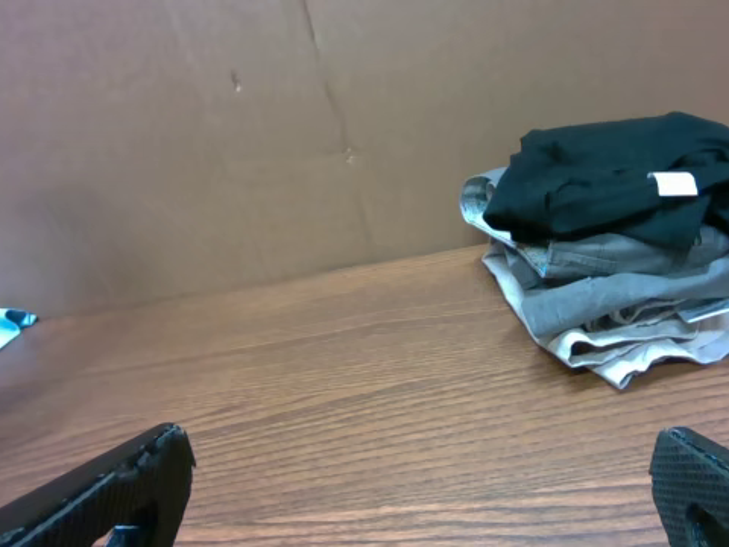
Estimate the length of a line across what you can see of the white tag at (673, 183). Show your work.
Actual size ~ 2.6 cm
Edge pixels: (656, 183), (694, 183)
Apparent size = 694 - 656 = 38 px
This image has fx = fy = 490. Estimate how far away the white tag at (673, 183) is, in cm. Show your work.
Depth = focal length * actual size / apparent size = 490 * 2.6 / 38 = 33.5 cm
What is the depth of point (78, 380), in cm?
52.7
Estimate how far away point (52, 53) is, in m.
0.544
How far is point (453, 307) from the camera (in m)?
0.506
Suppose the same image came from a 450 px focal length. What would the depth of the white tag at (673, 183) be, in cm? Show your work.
Depth = focal length * actual size / apparent size = 450 * 2.6 / 38 = 30.8 cm
